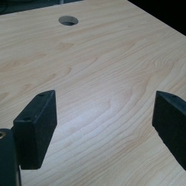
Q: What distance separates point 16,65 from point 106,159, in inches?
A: Close to 8.7in.
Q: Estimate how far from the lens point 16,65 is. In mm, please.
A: 299mm or so.
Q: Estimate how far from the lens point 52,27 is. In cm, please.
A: Point 52,27 sits about 39.1cm away.
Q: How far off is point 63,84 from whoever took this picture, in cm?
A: I'd say 28.8cm.
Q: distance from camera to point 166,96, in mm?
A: That's 92mm.
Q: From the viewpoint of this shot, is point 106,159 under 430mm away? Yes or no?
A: yes
